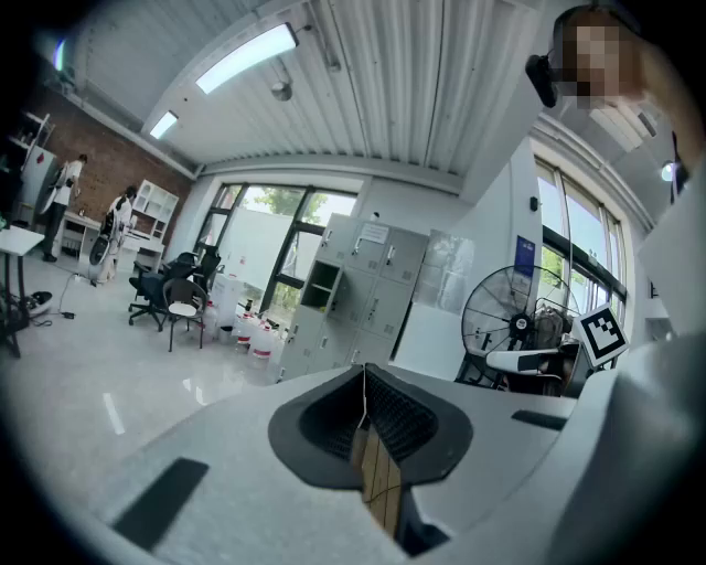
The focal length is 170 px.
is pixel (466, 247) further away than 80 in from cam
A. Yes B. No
B

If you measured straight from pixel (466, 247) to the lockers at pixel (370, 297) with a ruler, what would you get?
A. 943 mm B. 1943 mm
A

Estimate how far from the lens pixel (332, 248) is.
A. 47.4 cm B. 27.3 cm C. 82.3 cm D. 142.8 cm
D

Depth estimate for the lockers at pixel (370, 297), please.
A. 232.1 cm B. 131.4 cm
B

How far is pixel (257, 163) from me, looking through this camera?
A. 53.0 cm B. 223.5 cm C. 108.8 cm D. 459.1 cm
B

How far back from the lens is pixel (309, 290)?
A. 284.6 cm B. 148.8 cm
B

